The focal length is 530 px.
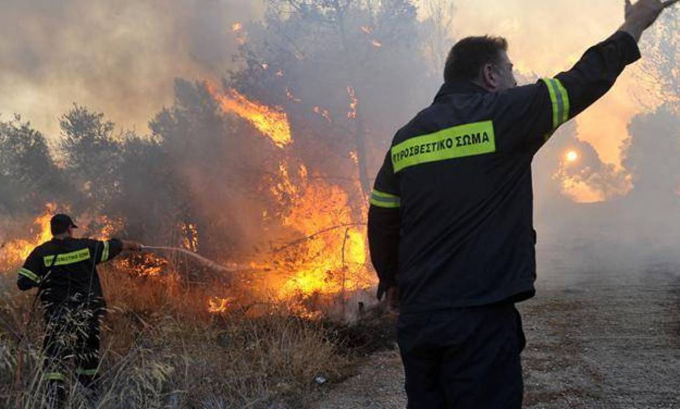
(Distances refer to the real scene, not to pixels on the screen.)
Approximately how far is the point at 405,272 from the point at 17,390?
89.4 inches

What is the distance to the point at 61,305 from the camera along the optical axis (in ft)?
15.3

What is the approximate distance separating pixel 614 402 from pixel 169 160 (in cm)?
1119

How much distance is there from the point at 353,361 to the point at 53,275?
304 cm

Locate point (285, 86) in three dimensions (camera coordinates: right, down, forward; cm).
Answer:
(-133, -285, 1280)

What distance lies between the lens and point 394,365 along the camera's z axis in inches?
201

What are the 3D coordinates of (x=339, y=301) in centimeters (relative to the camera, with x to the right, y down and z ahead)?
(-1, 156, 845)

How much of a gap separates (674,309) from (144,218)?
33.2ft

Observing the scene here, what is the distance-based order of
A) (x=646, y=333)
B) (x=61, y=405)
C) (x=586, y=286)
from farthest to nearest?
(x=586, y=286) → (x=646, y=333) → (x=61, y=405)

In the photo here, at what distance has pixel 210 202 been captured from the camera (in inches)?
479

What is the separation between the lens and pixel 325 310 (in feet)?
25.1

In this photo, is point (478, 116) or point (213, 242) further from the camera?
point (213, 242)

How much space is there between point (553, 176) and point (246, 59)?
3012 centimetres

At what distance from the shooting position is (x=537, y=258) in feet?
45.2

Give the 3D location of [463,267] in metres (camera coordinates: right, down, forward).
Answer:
(0.40, 0.20, 1.71)

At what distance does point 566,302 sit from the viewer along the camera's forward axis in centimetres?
702

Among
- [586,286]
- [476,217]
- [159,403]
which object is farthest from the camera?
[586,286]

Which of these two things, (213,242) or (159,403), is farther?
(213,242)

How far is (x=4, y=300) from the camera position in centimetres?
478

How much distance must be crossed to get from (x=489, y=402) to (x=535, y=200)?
37.5 meters

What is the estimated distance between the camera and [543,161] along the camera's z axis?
3644 cm

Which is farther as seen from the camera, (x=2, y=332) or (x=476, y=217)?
(x=2, y=332)

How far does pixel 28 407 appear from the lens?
2717mm
